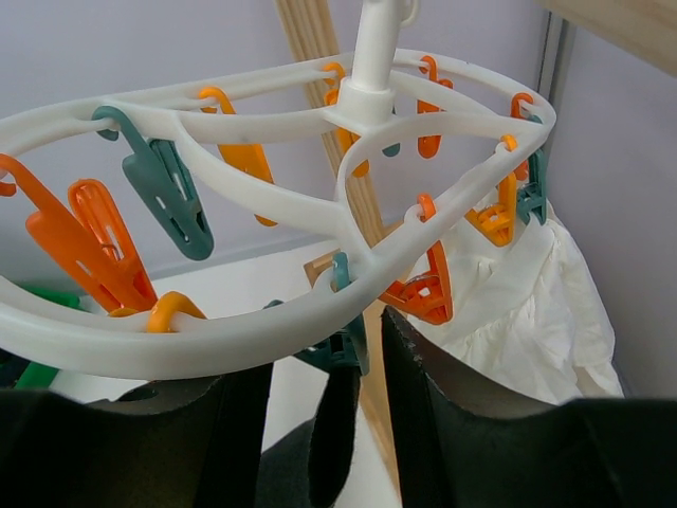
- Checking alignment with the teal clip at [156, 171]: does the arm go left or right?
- Left
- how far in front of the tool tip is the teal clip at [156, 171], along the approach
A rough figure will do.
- Approximately 37 millimetres
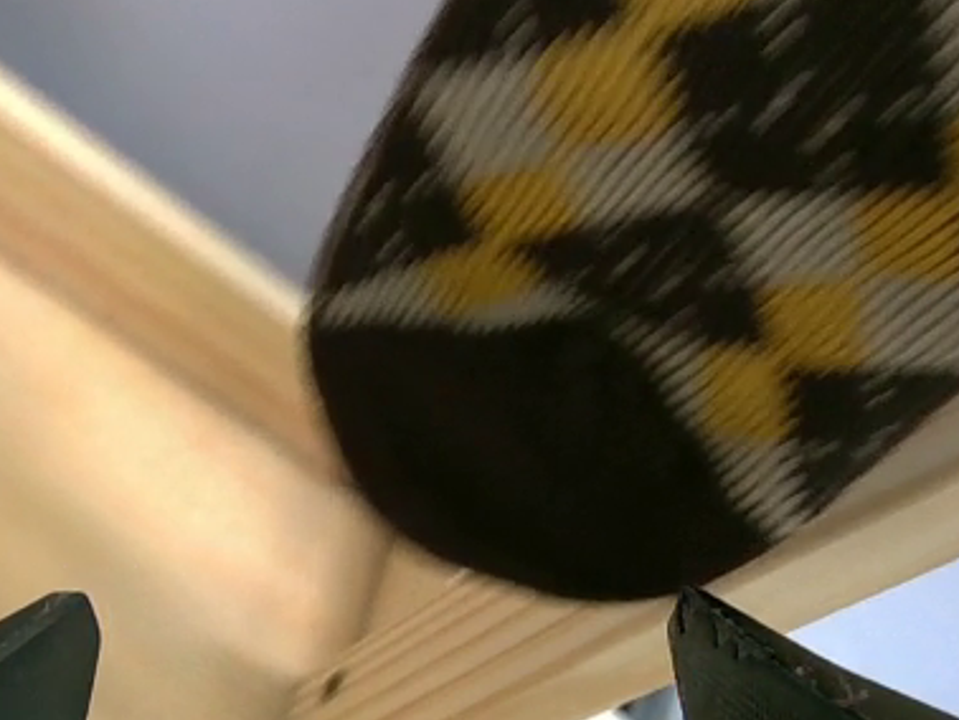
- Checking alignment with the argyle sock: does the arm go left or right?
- Right
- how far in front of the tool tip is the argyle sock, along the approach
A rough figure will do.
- Approximately 15 millimetres
